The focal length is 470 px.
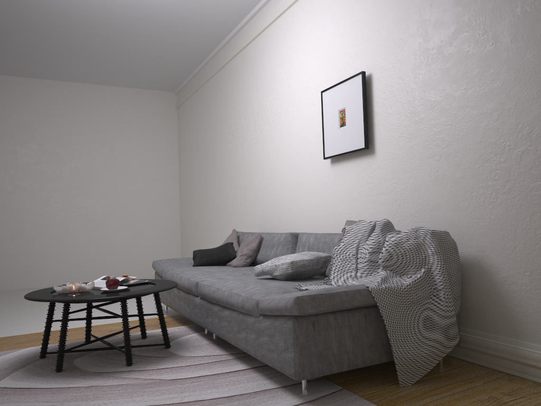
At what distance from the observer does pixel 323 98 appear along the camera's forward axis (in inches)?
154

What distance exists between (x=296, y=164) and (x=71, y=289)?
2284 millimetres

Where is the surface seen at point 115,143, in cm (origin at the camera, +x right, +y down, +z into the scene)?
(-287, -99, 775)

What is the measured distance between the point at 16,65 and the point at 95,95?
124 centimetres

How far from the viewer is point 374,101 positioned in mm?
3411

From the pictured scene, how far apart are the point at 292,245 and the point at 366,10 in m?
1.90

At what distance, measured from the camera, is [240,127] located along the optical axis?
568cm

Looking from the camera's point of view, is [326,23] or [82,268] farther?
[82,268]

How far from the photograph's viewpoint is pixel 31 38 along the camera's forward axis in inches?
227

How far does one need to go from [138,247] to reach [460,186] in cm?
625

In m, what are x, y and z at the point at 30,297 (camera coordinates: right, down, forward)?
(-1.54, 0.56, 2.78)

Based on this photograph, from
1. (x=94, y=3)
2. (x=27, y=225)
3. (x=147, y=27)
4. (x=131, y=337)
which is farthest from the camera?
(x=27, y=225)

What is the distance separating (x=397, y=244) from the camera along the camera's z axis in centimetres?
257

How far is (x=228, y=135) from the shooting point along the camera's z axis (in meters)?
6.05

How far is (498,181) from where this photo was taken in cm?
250

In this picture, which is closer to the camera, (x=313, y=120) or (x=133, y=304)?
(x=313, y=120)

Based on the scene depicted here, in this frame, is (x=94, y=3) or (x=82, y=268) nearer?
(x=94, y=3)

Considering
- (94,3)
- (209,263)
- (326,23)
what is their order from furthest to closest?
1. (94,3)
2. (209,263)
3. (326,23)

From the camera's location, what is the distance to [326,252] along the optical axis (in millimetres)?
3350

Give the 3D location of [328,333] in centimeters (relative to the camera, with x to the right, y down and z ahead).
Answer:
(19, 62, 222)

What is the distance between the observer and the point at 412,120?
121 inches

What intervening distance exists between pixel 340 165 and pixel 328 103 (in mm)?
520

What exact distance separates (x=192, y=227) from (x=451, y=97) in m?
5.50
